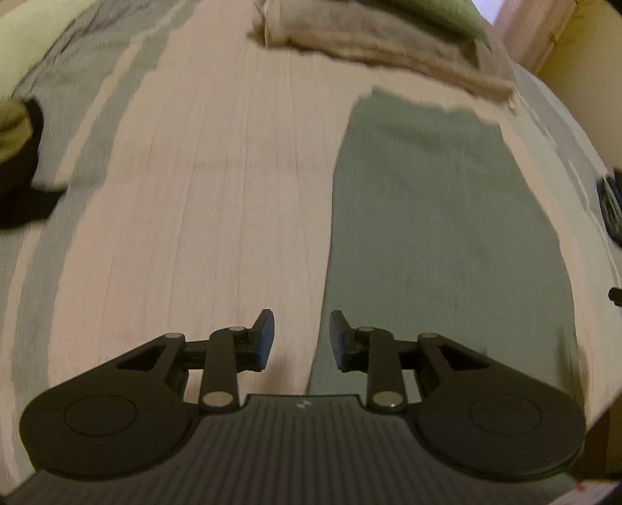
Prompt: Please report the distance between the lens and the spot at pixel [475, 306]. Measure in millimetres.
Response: 285

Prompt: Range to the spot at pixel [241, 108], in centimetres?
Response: 37.9

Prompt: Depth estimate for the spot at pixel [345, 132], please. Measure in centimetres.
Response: 38.7

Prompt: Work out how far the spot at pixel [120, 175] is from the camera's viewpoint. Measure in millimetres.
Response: 299

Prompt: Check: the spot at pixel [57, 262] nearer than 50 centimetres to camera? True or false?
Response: true

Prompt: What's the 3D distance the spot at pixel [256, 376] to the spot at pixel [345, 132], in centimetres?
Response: 33.3

